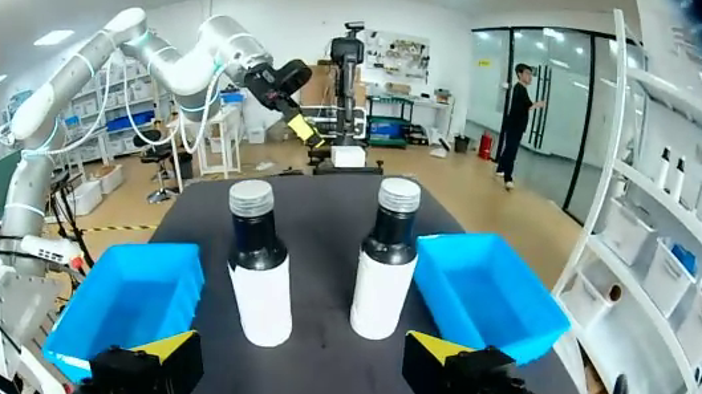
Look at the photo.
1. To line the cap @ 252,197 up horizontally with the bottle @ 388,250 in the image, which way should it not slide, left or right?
Left.
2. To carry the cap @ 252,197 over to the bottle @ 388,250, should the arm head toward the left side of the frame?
No.
